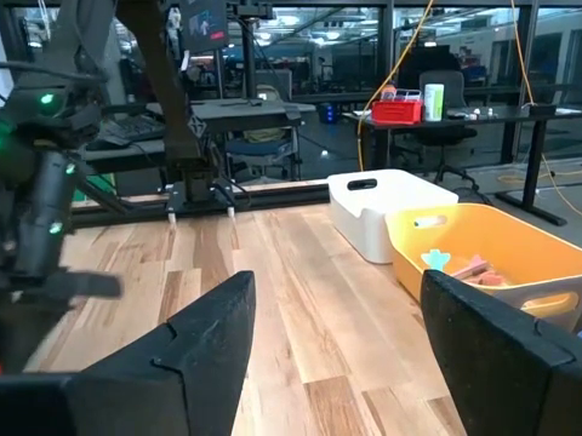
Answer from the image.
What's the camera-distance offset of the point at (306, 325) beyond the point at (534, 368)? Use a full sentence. Along the optical axis, the point at (306, 325) is offset behind the point at (534, 368) by 13.7 in.
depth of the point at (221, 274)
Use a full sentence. The point at (221, 274) is at a depth of 20.7 in.
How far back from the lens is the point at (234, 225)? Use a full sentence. By my estimate, the point at (234, 225) is 27.2 in from the camera.
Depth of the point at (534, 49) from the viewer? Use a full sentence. The depth of the point at (534, 49) is 155.7 in.
